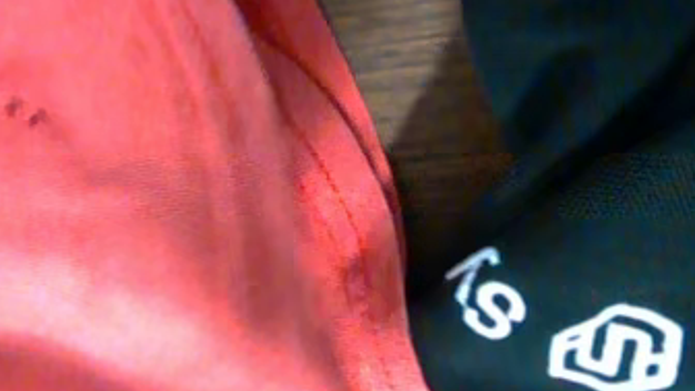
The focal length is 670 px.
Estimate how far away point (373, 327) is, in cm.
14.5
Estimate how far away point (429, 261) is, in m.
0.147
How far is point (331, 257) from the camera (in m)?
0.145
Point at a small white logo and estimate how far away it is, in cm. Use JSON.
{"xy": [615, 352], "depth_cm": 12.0}
